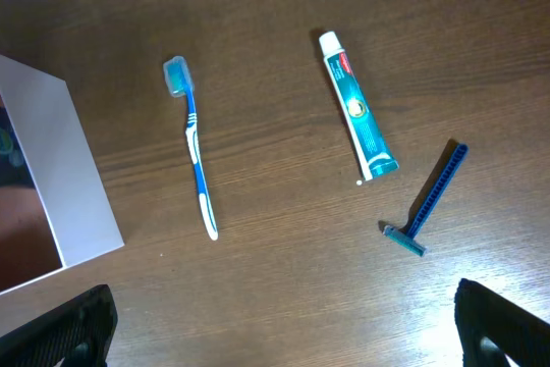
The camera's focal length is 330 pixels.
range to the toothbrush near column 175, row 67 from gripper tips (cm): 30
